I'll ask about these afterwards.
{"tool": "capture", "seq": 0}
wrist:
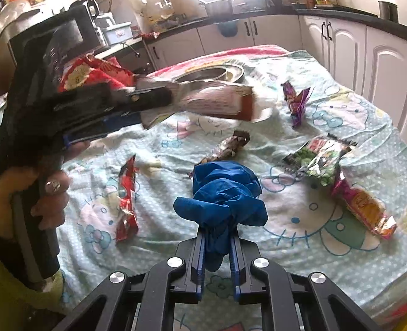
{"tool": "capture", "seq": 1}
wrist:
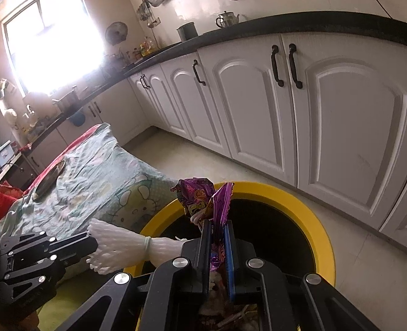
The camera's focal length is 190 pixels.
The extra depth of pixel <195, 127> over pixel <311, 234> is 97 cm.
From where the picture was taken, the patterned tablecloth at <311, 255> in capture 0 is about 11 cm away.
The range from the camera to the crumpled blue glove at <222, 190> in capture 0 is 11 cm.
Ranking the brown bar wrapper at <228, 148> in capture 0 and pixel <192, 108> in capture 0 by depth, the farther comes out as the brown bar wrapper at <228, 148> in capture 0.
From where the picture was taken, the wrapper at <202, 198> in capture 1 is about 13 cm away.
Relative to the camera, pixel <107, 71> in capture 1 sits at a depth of 181 cm.
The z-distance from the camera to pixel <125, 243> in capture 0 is 17 cm.
